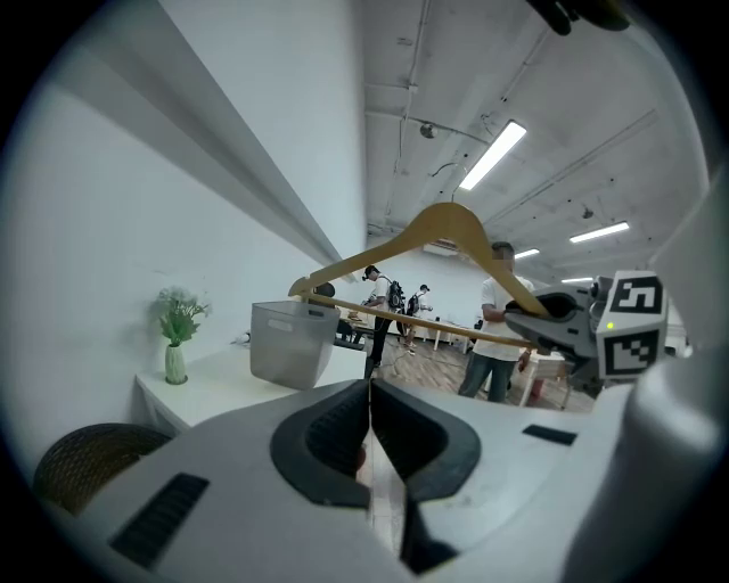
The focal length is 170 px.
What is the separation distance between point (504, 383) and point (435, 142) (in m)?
3.05

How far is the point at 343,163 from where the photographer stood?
1279 mm

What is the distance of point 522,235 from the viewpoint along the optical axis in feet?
12.03

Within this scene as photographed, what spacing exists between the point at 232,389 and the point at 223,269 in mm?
449

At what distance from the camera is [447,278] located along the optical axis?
5070mm

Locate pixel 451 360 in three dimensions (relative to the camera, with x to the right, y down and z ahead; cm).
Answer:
(193.2, 156.2, 353.0)

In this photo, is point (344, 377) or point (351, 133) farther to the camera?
point (351, 133)

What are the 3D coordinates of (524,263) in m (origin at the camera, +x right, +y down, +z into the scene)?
(5.193, -0.938, 4.444)

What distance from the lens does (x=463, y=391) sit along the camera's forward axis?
136.1 centimetres

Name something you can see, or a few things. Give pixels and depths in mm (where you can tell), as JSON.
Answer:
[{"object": "hanger", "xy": [439, 233]}, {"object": "container", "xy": [289, 338], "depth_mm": 456}]

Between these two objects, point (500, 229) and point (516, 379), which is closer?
point (516, 379)

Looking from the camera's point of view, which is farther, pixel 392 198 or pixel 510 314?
pixel 392 198

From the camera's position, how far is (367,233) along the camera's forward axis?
17.068 ft

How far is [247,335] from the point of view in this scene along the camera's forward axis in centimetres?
72.1

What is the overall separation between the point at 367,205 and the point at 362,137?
2.07 m

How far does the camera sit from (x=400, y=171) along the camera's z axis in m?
2.67

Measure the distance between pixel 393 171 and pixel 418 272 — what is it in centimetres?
314.4

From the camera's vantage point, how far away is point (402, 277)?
5119 mm
